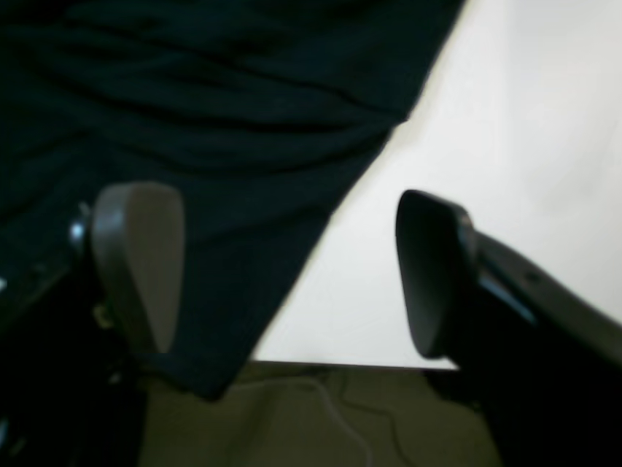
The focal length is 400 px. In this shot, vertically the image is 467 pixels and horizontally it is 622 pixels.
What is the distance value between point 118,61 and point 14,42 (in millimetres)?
46

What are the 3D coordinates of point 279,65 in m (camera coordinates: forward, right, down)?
(0.201, -0.016, -0.084)

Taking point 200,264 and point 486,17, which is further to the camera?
point 486,17

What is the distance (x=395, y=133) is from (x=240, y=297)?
0.382 ft

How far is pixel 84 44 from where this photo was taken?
180 mm

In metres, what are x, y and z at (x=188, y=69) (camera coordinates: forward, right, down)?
(0.190, -0.059, -0.078)

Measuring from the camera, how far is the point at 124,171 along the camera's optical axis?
0.180m

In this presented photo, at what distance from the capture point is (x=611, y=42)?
251 millimetres

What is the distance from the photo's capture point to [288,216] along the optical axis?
0.635ft

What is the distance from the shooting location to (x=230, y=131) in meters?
0.192

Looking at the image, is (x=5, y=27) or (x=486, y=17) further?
(x=486, y=17)

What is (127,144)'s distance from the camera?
7.14 inches

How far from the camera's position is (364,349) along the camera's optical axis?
202 mm

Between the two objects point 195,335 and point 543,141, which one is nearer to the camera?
point 195,335

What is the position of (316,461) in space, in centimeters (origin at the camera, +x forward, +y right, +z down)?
(89.6, 1.2, 51.8)

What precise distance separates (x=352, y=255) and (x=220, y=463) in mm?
844

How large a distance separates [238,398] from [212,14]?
0.827 m

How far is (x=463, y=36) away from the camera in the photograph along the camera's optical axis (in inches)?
9.01

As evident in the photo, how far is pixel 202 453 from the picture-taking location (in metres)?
0.845

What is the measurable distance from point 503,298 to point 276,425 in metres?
0.919

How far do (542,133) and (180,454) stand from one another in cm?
90.2
